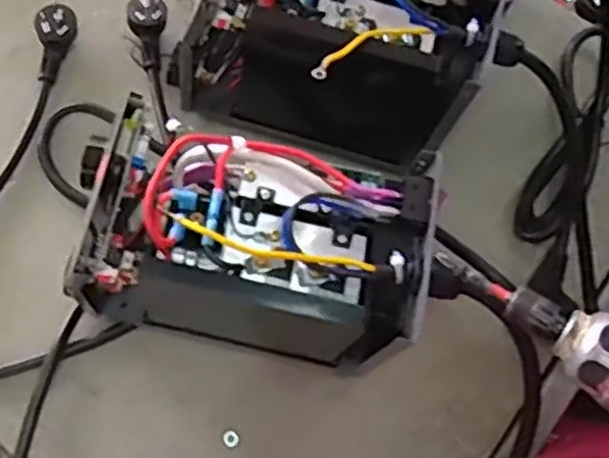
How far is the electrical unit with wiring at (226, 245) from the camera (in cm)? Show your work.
Endpoints: (81, 175), (432, 246)
True size ≈ 23.7 cm
Size in the image = √((432 - 81)² + (246 - 175)²) = 358 px
Focal length ≈ 750 px
Distance from the camera = focal length · true size / size in the image = 750 · 23.7 / 358 = 49.7 cm
